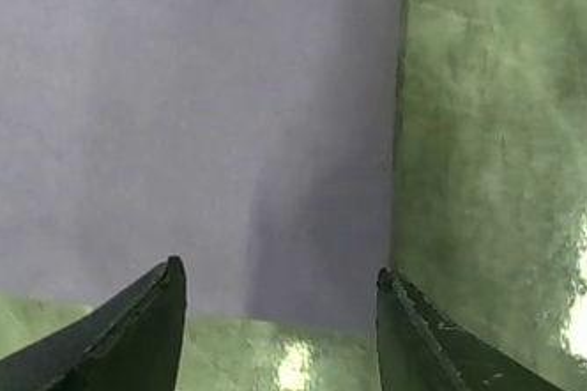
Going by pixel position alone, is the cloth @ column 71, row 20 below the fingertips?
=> no
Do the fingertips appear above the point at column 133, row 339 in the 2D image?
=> yes
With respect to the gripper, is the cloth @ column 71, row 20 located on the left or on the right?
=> left
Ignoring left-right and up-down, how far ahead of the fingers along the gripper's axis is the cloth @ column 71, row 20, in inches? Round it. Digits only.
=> 3
